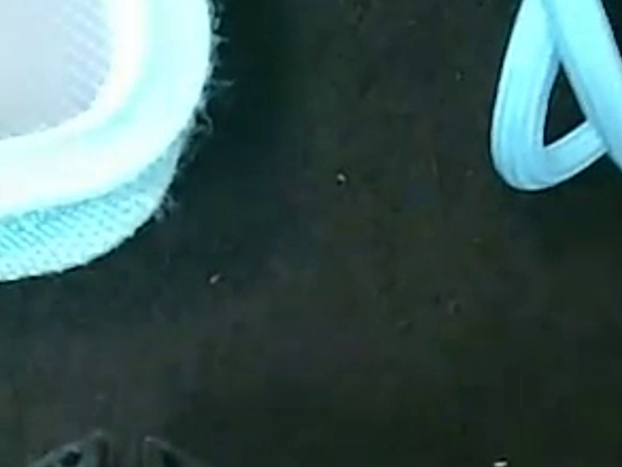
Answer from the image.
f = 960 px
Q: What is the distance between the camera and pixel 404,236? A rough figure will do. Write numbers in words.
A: Fifteen centimetres.
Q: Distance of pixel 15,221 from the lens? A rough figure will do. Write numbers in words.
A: Thirteen centimetres.
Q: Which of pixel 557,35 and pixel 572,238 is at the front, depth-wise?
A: Pixel 557,35.
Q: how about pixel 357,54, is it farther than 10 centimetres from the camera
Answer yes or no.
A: Yes.
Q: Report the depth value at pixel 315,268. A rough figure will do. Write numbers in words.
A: Fifteen centimetres.
